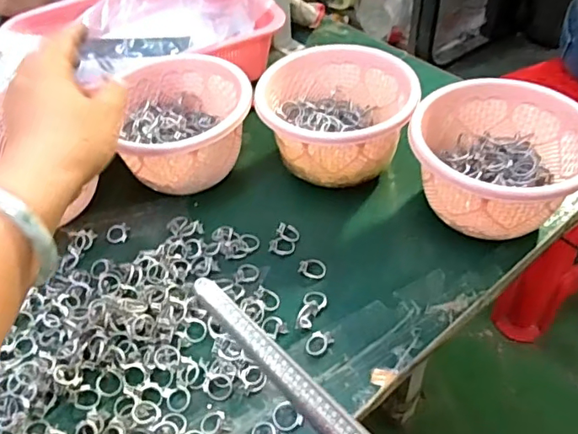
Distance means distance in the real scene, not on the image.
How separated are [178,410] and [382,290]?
18.6cm

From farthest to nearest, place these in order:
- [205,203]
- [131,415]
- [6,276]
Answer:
[205,203] → [131,415] → [6,276]

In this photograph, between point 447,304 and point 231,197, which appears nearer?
point 447,304

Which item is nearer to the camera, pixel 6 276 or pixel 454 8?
pixel 6 276

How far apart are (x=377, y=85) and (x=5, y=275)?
1.308 ft

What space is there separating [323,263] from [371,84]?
20.4 centimetres

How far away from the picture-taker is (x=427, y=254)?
1.527ft

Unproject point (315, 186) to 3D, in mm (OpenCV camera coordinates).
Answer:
(26, -30, 529)

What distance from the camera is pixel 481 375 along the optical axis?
112.8 centimetres

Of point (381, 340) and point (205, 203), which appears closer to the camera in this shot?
point (381, 340)

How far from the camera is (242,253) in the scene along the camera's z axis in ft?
1.564

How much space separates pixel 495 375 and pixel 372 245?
0.795 m

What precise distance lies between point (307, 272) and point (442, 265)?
0.377 feet

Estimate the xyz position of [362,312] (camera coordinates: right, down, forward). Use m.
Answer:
(0.059, 0.077, 0.430)

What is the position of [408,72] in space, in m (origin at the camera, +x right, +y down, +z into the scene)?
(0.111, -0.135, 0.500)

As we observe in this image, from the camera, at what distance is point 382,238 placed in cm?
48.3

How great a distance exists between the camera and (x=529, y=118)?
485 millimetres

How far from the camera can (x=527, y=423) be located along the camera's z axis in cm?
106.1

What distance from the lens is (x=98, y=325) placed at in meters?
0.422

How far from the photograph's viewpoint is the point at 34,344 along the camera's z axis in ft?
1.383

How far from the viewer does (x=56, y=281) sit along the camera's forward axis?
0.458m

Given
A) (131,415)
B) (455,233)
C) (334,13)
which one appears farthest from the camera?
(334,13)

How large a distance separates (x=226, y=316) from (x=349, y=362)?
0.155 metres
